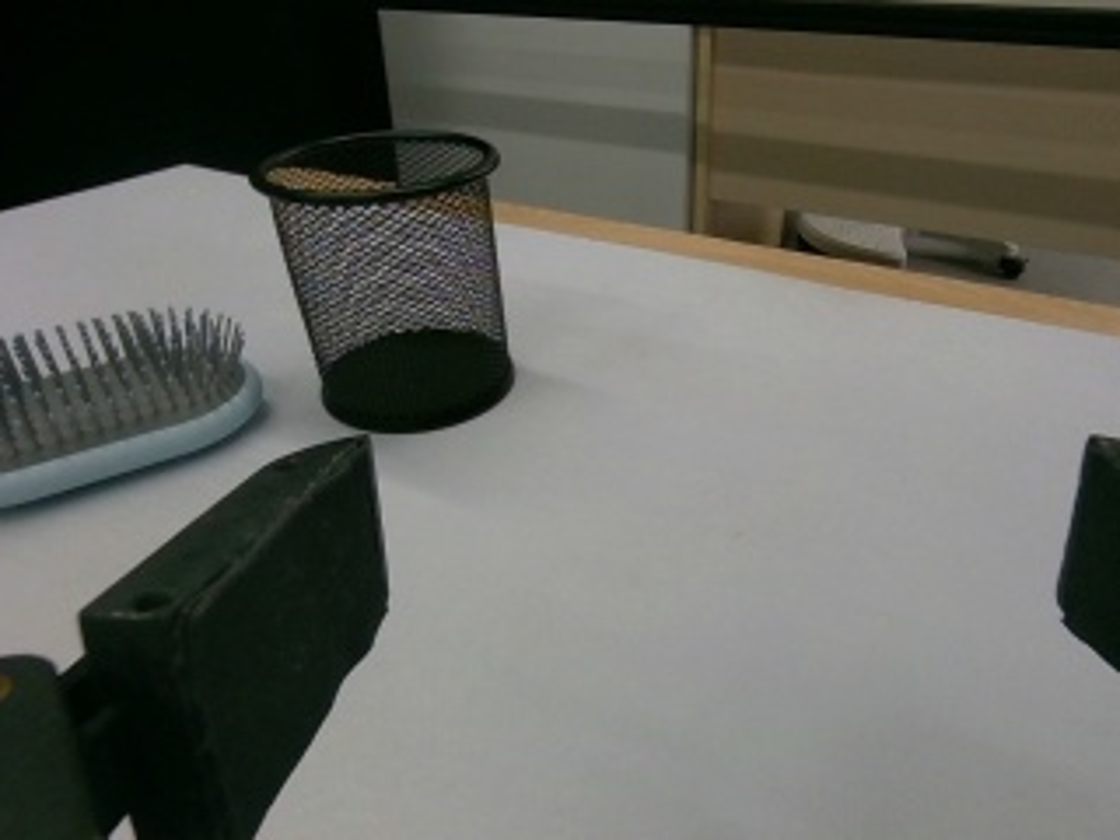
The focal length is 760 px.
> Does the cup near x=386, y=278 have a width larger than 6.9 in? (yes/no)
no
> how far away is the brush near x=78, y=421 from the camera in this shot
10.9 in
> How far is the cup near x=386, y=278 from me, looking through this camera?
10.6 in
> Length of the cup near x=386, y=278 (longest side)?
5.0 in
